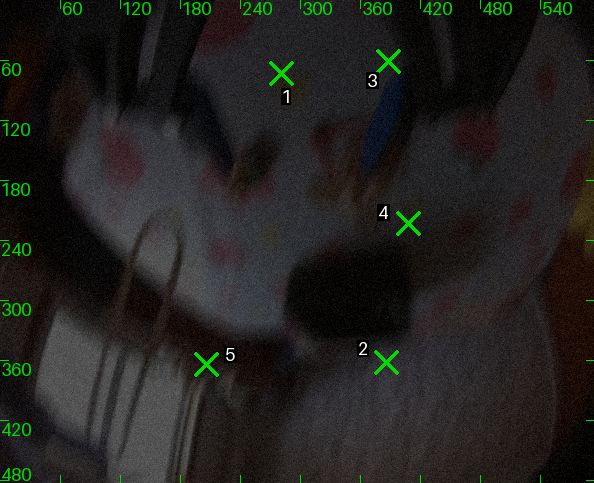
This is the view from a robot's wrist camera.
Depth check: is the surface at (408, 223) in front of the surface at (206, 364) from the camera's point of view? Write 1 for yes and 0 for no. 1
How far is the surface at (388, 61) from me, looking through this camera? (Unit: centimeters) 10.0
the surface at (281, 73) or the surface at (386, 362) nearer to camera surface at (281, 73)
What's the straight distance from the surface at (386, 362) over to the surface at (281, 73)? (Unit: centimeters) 209.3
